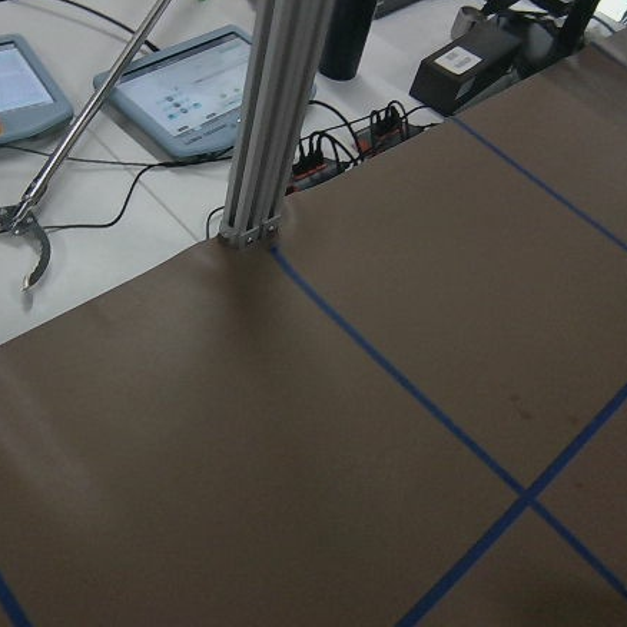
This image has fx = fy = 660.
I'm curious how wide the black box is. (Unit: inches) A rough figure will do. Write numbers in words.
Four inches
Say the depth of the black box. (Unit: inches) A rough figure will do. Write numbers in words.
Forty-three inches
